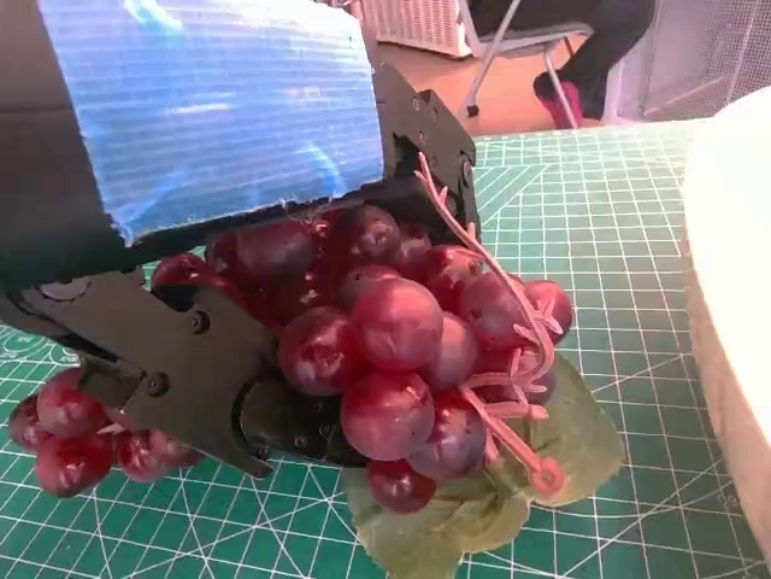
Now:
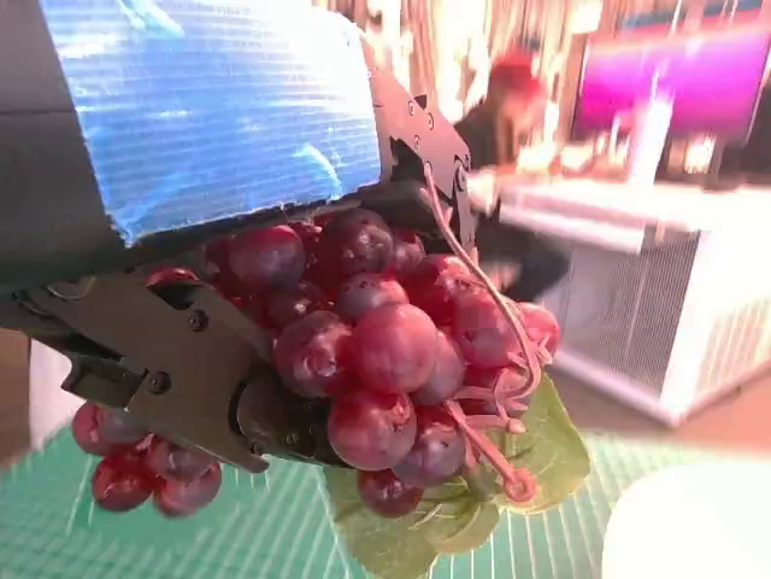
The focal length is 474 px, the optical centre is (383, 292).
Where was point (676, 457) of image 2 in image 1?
out of view
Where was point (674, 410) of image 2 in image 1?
out of view
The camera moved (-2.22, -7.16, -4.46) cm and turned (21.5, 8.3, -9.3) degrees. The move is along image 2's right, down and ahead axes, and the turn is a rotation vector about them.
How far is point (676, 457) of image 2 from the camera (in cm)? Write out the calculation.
Same point in image 1: out of view, so can't triangulate
Estimated depth ≈ 32.7 cm
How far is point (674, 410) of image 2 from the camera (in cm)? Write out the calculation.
Same point in image 1: out of view, so can't triangulate
Estimated depth ≈ 196.7 cm
